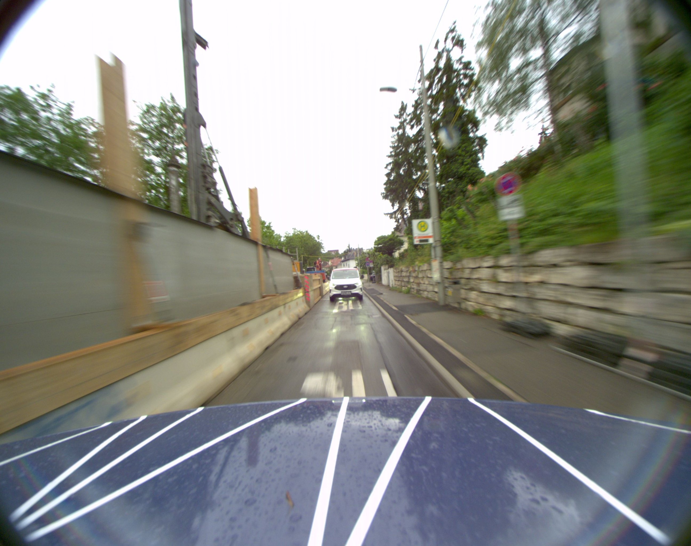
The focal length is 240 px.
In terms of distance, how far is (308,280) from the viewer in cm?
1099

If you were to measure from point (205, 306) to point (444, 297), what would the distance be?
25.0ft

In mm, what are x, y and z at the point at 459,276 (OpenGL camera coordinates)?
(3937, -18, -8471)

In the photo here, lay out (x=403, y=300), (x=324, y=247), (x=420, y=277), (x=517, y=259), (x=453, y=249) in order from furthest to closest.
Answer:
(x=324, y=247)
(x=420, y=277)
(x=403, y=300)
(x=453, y=249)
(x=517, y=259)

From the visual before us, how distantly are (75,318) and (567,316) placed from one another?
6.49m

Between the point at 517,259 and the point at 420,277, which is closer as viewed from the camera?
the point at 517,259

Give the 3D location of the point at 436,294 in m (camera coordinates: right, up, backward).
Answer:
(3.89, -0.84, -10.56)

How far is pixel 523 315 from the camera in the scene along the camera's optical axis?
15.2 feet

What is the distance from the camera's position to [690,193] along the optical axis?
3507mm

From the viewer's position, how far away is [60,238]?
2.14 meters

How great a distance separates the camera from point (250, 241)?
22.2 feet

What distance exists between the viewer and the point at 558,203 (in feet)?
18.1

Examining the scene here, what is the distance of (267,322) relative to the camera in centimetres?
593

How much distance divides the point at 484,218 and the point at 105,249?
11.3 m

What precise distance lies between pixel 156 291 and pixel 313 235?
72.1 meters

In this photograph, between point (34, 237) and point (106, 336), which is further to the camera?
point (106, 336)

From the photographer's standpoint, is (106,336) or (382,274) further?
(382,274)

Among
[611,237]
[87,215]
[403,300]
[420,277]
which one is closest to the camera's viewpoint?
[87,215]

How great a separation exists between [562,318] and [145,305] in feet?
20.3

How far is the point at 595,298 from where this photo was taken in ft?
12.3

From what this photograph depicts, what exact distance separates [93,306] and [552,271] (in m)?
6.78

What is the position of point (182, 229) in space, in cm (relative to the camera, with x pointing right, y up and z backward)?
(-252, 71, -373)

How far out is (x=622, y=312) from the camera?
3308 millimetres
